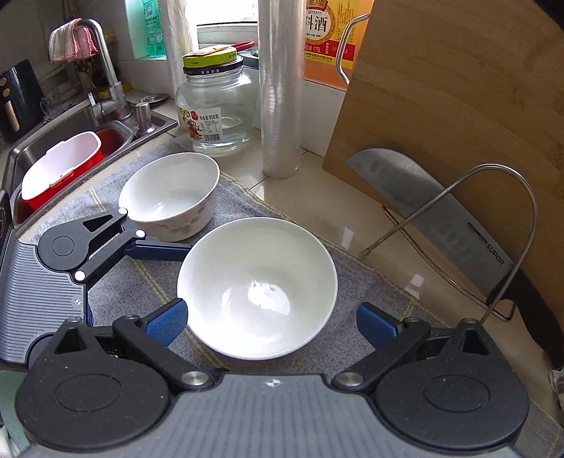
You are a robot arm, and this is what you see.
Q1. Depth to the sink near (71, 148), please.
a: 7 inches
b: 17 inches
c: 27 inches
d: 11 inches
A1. b

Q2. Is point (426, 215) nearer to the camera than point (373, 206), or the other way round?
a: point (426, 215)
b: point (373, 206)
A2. a

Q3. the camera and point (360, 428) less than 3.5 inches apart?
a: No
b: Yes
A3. b

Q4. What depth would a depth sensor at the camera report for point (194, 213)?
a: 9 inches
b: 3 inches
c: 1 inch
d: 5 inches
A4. a

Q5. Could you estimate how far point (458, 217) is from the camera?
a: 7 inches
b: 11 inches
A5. a

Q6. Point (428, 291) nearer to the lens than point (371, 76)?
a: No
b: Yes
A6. a

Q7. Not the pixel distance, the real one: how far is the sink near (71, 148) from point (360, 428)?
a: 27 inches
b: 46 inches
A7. a

